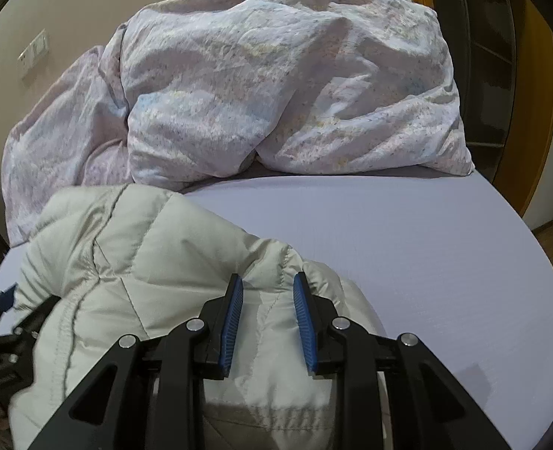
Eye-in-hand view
Is the surface at (288,343) at a shallower depth than the surface at (339,89)? -> yes
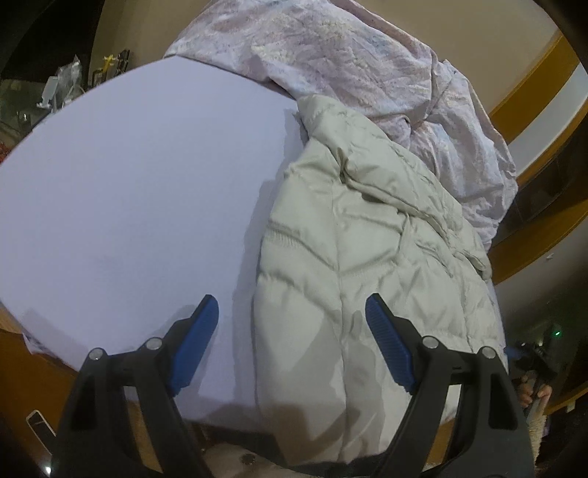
Is the surface at (473,146) at a shallower depth than the surface at (416,346)? -> no
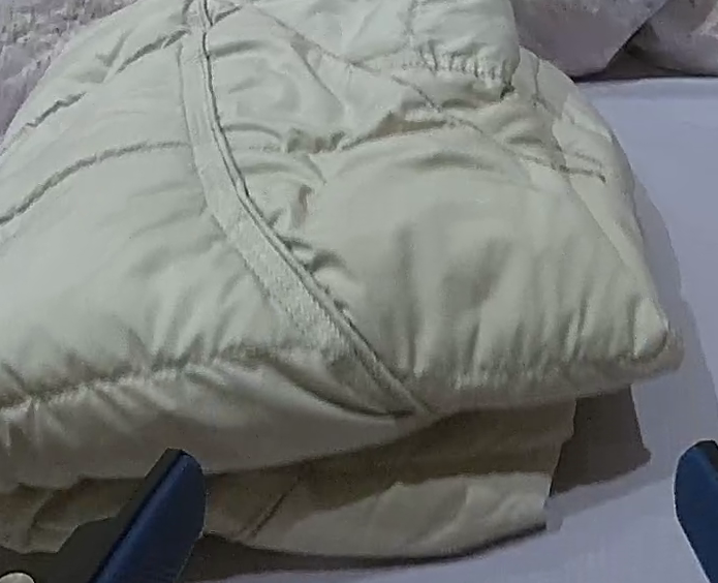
Is the surface at (21,213) at a shallower depth than the surface at (653,105)? -> yes
